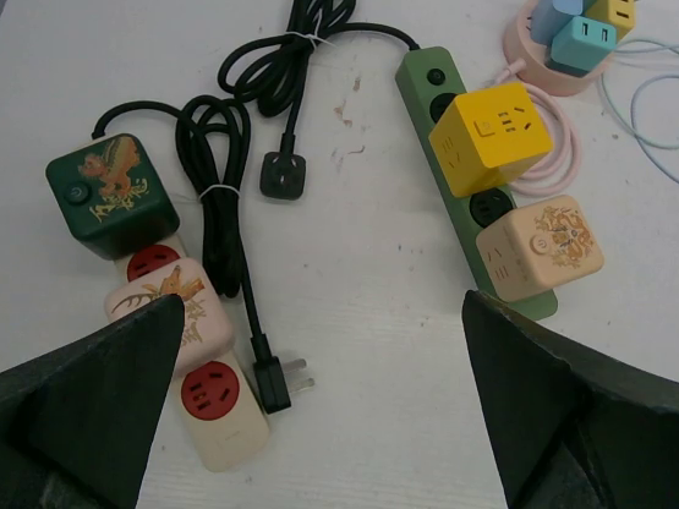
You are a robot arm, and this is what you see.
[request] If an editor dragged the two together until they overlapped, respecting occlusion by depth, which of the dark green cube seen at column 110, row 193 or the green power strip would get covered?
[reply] the green power strip
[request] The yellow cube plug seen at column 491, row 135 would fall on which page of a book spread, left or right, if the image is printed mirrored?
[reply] left
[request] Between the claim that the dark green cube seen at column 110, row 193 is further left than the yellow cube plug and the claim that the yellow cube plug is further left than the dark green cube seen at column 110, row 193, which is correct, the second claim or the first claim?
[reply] the first claim
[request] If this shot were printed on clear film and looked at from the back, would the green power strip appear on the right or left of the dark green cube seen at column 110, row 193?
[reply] left
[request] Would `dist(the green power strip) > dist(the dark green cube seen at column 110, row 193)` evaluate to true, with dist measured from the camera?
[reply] yes
